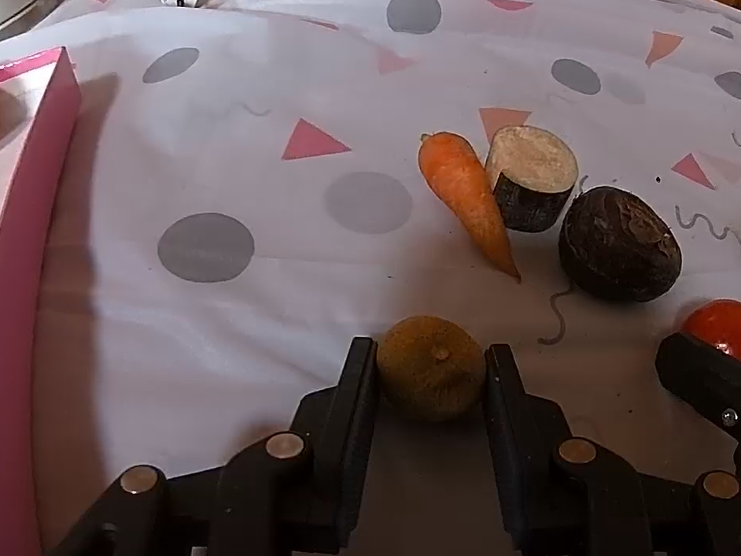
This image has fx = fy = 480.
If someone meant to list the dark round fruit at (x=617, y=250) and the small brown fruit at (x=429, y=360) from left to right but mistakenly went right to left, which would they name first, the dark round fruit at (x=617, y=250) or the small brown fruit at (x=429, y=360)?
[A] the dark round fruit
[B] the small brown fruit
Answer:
A
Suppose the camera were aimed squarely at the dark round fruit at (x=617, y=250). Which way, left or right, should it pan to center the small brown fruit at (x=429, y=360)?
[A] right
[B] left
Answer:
B
